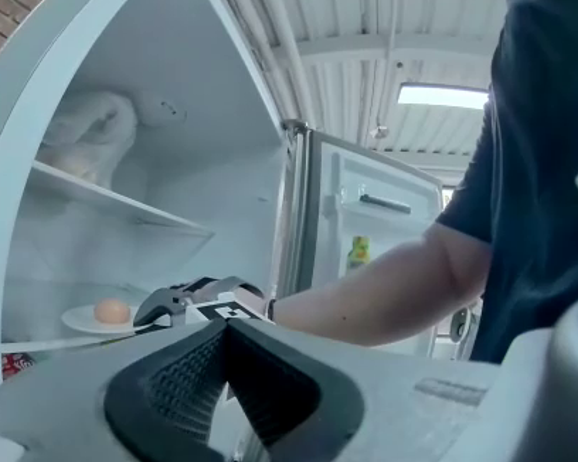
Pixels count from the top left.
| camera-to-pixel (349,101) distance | 2.39 metres |
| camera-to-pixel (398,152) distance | 3.39 metres |
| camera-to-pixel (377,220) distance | 0.49 metres |
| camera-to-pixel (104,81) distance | 0.22 metres |
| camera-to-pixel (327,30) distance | 1.44 metres |
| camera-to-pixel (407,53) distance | 1.38 metres |
